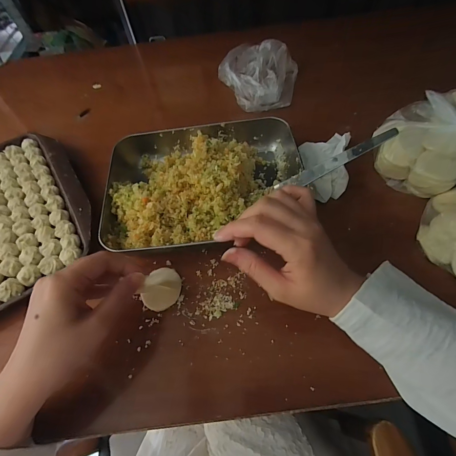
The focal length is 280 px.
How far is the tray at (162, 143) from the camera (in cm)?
39.2
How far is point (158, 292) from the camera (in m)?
0.328
